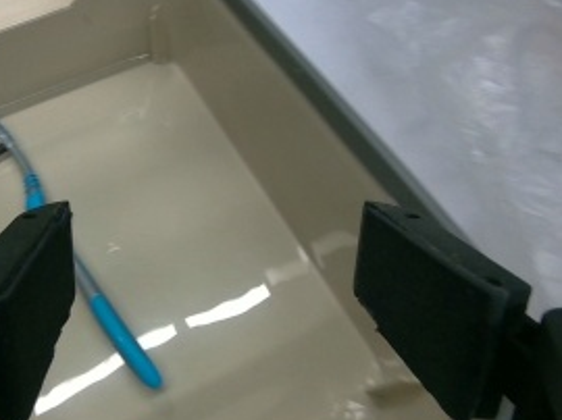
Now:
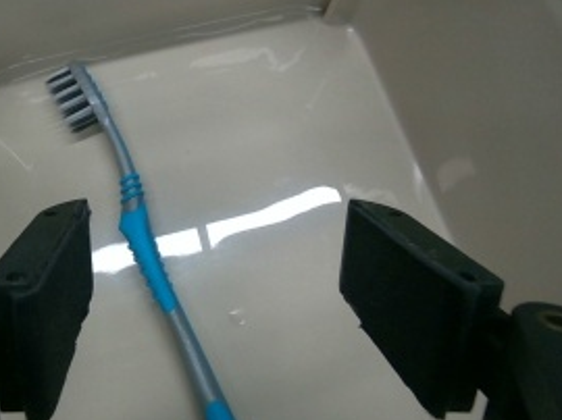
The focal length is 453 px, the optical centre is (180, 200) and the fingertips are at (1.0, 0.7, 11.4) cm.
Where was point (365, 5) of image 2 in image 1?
[175, 47]
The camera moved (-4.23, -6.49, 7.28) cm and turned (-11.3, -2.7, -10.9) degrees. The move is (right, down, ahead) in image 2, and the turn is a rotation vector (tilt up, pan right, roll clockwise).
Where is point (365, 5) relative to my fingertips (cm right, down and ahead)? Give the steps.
Same point in image 1: (175, 47)
Lens distortion: small
Corrected for the turn = (175, 47) rotated by (11.3, 2.7, 10.9) degrees = (238, -57)
Shift in x = 238 - 365 = -127 px
Pixels from centre = 238 - 180 = 58 px
Depth = (focal length * move right - pixels from centre * move ahead) / shift = (453 * (-4.23) - 58 * 7.28) / (-127) = (-1916.19 - 422.24) / (-127) = -2338.43 / (-127) = 18.4 cm
Right of the camera = (x - centre x) * depth / focal length = (365 - 180) * 18.4 / 453 = 7.5 cm
Down from the camera = (y - centre y) * depth / focal length = (5 - 200) * 18.4 / 453 = -7.9 cm
Offset = (right, down, depth) - fingertips = (7.5, -7.9, 18.4) - (1.0, 0.7, 11.4) = (6.5, -8.6, 7.0) cm
Between the fingers? no
